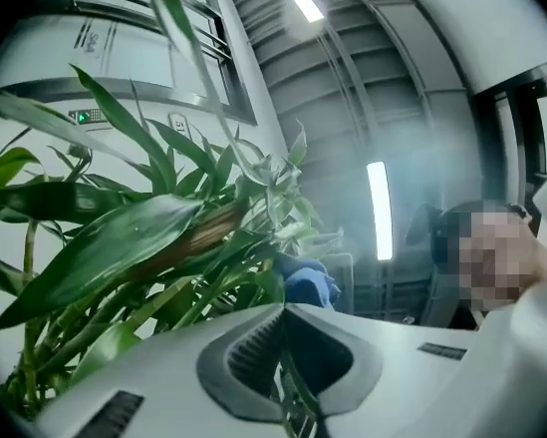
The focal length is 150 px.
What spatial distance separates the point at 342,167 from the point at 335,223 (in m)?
0.826

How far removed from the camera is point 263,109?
64.76 inches

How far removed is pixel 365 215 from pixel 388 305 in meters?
1.851

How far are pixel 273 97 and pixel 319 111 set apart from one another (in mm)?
735

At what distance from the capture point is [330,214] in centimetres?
211.5

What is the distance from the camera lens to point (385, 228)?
155.6 cm

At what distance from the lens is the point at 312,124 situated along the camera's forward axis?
1.828 metres

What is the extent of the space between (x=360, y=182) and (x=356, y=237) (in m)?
0.823

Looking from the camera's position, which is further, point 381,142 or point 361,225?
point 361,225

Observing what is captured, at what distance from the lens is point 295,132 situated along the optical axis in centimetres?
196.5

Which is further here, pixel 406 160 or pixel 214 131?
pixel 406 160

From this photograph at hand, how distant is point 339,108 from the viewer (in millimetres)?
1603

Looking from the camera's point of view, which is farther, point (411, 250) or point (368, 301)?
point (368, 301)

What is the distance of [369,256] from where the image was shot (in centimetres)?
200.9

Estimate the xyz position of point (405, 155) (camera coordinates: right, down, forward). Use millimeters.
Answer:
(1617, -828, 1408)

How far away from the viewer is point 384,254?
1.646 meters

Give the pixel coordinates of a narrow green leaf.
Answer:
(294,404)

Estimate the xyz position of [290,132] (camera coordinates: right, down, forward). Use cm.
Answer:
(22.6, -124.9, 199.3)
